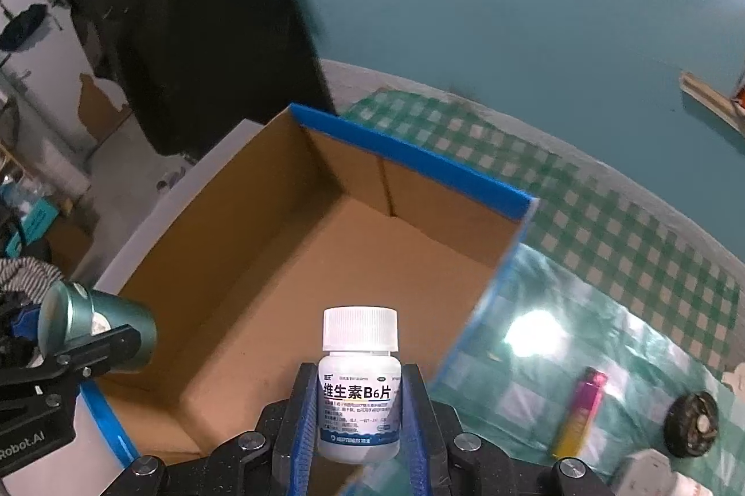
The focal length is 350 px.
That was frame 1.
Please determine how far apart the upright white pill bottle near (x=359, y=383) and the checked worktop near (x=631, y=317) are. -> 0.28 m
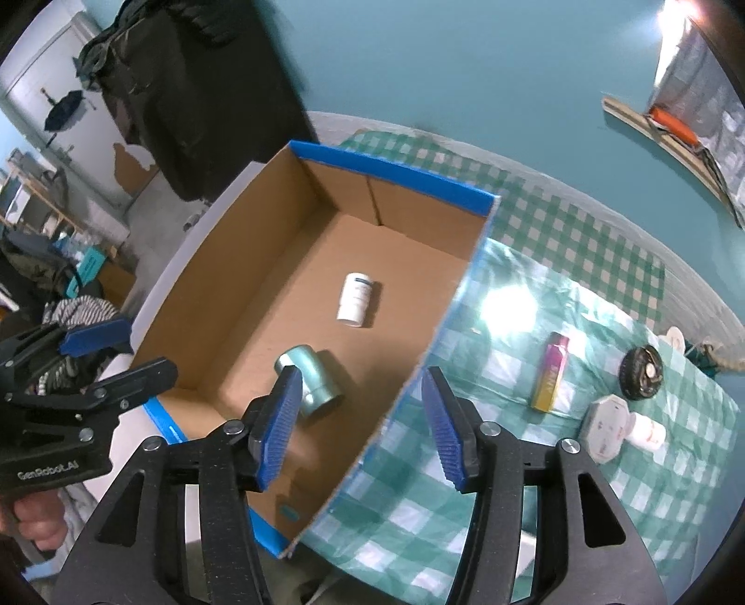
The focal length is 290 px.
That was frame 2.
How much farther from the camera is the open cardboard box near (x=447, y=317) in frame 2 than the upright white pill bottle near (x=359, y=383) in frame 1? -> 0.07 m
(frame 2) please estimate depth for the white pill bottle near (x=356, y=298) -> 0.28 m
